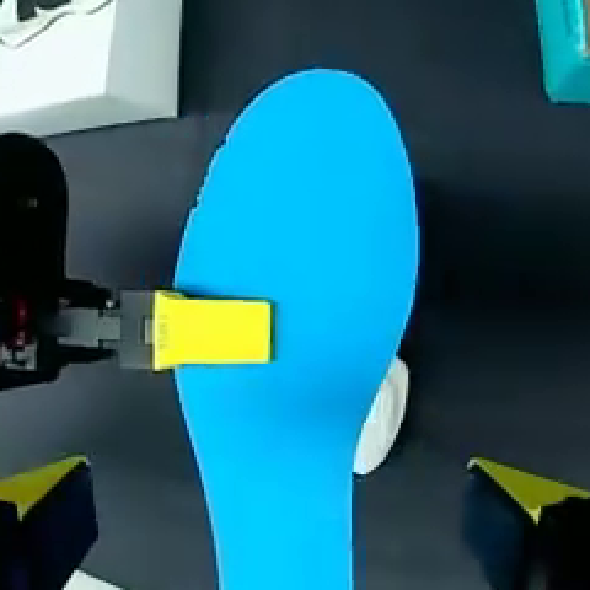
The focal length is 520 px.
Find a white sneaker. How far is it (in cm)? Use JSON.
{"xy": [382, 424], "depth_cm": 46.6}
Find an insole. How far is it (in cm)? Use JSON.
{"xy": [306, 210], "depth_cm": 18.5}
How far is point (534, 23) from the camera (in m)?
0.428
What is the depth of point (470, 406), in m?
0.493
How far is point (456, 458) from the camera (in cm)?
50.3
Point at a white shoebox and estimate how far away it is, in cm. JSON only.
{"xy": [33, 79], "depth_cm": 62.1}
